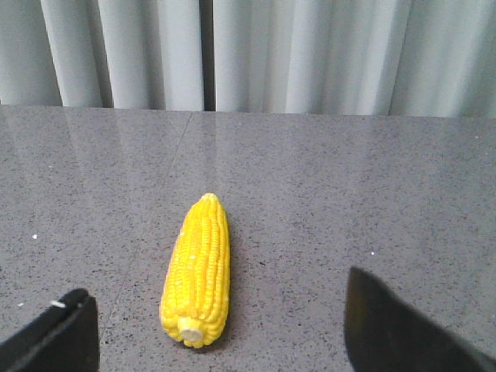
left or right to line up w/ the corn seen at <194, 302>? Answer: Left.
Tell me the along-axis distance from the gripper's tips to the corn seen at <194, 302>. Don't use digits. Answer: Six inches.
